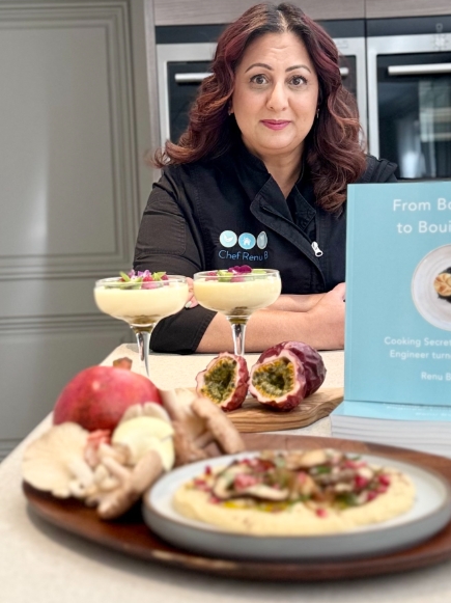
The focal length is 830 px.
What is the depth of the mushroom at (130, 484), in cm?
63.8
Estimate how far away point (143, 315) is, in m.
1.186
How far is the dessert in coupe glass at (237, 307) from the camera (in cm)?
122.5
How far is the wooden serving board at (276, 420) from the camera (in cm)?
101.4
